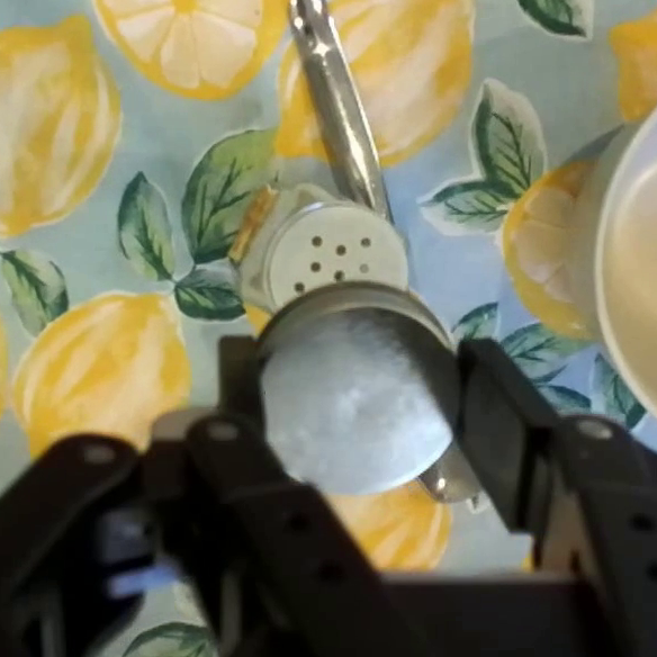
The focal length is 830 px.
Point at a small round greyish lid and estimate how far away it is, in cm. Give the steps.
Pixel: (352, 343)
Endpoints: (355, 283), (361, 492)
Apparent span = √((361 - 355)² + (492 - 283)²) = 209 px
Physical span ≈ 4.4 cm
Depth = focal length · physical span / apparent span = 830 · 4.4 / 209 = 17.5 cm
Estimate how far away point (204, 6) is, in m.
0.32
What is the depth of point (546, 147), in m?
0.33
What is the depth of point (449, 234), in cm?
33.2
